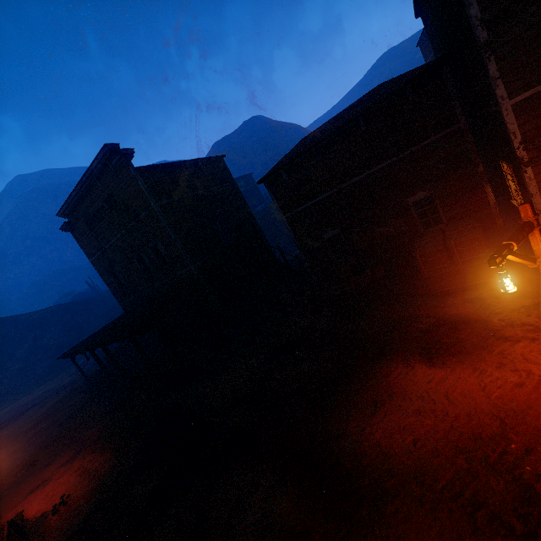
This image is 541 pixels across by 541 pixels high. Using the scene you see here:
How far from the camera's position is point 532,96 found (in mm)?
6348

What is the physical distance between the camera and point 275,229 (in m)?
37.4

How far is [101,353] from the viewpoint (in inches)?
1342

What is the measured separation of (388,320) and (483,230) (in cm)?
504

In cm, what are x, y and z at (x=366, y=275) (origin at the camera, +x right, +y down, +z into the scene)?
(387, 19, 1091)

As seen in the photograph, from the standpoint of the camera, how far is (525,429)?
4816mm

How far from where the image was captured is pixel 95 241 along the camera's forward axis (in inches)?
769

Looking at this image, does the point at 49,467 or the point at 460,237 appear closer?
the point at 460,237

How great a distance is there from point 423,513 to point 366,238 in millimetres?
9823

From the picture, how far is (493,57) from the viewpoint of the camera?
20.9ft

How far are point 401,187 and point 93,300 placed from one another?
6182cm

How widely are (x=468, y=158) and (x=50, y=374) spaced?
55.6 meters

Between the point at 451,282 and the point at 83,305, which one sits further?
the point at 83,305

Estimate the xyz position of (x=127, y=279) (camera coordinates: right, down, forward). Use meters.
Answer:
(-10.40, 0.64, 19.64)

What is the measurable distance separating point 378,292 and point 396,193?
4.10m

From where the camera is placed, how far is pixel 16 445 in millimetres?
18781

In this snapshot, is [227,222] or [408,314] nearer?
[408,314]

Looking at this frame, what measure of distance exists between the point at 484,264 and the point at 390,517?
7913 mm

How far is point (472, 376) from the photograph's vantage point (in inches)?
246

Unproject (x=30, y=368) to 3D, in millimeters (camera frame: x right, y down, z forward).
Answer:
(-37896, 15385, 42625)

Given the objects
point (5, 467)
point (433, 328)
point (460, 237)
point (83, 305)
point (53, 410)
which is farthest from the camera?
point (83, 305)

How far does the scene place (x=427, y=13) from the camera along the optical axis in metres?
12.6

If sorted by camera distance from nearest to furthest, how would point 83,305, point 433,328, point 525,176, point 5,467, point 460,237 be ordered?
point 525,176 < point 433,328 < point 460,237 < point 5,467 < point 83,305
